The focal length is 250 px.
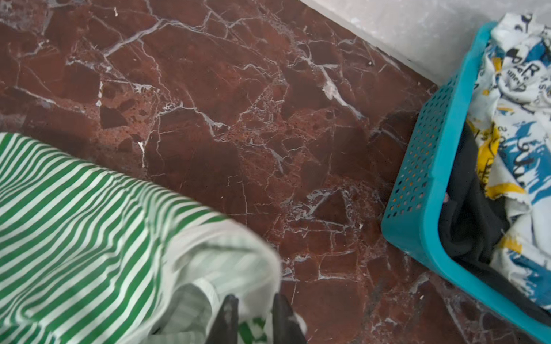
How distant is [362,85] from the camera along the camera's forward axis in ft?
1.149

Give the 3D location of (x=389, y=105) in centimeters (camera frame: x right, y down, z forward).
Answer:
(15.5, -8.6, 35.6)

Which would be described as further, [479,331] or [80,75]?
[479,331]

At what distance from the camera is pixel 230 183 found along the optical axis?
270 millimetres

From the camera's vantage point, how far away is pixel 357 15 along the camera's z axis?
0.379m

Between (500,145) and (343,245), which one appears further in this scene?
(343,245)

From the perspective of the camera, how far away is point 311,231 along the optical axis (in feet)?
0.938

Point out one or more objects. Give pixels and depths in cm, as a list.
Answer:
- black garment [468, 217]: 21.9 cm

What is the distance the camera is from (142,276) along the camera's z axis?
0.182m

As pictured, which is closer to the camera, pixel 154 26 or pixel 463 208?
pixel 463 208

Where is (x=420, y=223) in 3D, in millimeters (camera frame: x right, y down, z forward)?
(111, 37, 205)

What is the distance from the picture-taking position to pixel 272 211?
27.7 cm

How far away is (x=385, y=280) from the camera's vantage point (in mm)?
300

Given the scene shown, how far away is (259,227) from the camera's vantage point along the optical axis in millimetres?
270

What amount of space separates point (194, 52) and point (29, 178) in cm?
20.5

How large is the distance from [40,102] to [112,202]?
0.143 meters

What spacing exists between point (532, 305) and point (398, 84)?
0.268 meters

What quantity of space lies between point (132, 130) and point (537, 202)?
0.371m
